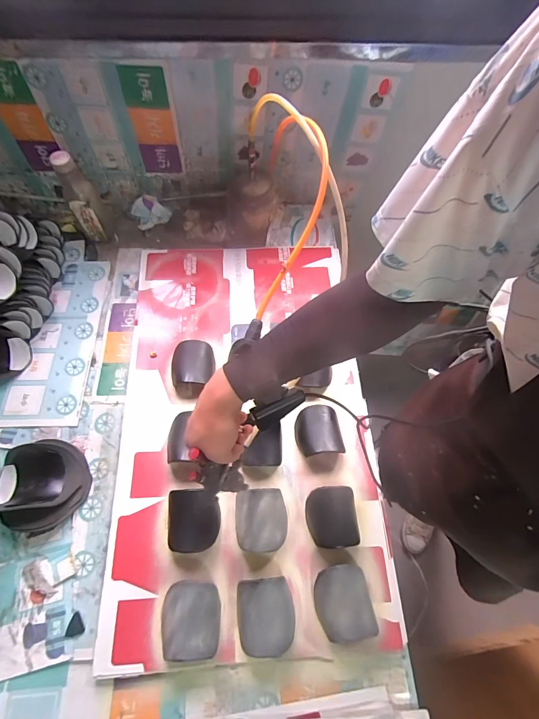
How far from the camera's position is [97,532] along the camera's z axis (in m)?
0.587

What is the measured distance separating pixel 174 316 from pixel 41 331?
29.2 centimetres

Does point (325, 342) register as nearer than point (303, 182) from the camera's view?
Yes

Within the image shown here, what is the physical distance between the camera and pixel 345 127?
77.3cm

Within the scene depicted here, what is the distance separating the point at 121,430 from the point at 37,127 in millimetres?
697

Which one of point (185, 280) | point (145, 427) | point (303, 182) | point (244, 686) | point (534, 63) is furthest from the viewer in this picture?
point (303, 182)

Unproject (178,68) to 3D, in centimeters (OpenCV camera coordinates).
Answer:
(-17.7, -56.9, 67.1)

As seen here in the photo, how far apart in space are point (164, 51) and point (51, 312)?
56.6cm

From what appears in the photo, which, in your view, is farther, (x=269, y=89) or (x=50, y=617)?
(x=269, y=89)

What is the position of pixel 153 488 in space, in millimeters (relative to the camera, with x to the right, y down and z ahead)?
(-206, 229, 609)

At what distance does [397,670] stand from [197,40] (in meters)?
1.111

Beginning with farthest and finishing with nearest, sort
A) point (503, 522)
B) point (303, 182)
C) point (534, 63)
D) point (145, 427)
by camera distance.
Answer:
point (303, 182) → point (145, 427) → point (503, 522) → point (534, 63)

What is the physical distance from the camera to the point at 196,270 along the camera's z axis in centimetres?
81.7

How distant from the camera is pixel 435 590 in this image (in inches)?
50.25

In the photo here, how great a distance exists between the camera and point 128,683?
1.653ft

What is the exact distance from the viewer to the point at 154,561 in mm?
566

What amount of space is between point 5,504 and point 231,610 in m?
0.406

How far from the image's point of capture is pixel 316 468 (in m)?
0.634

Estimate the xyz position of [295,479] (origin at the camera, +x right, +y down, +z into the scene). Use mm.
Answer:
(47, 217, 620)

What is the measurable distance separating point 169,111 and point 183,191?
18.7 centimetres

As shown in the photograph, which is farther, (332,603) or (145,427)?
(145,427)

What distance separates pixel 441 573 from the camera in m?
1.274

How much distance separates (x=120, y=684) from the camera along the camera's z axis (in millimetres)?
505
